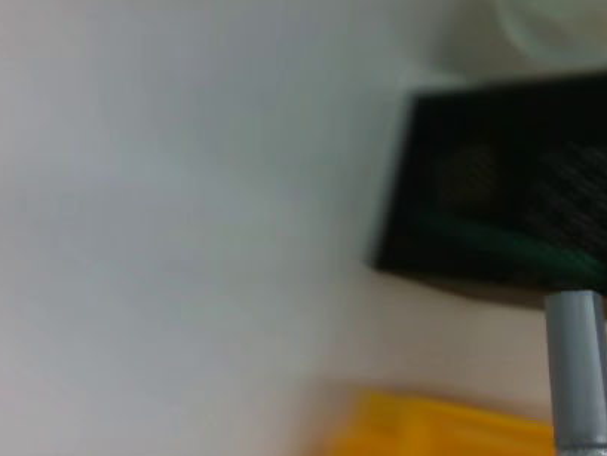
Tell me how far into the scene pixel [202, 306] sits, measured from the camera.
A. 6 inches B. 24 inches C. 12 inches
C. 12 inches
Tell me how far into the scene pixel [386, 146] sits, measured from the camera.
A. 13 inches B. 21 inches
A. 13 inches
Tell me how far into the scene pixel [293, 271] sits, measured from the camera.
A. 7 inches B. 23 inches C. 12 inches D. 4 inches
C. 12 inches
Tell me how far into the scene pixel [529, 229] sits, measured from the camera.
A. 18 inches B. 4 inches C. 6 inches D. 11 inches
D. 11 inches
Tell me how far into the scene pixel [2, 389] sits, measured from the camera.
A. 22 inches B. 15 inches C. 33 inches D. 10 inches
D. 10 inches
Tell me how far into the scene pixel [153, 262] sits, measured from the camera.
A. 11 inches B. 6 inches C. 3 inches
A. 11 inches
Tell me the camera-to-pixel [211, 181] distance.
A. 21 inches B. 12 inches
B. 12 inches
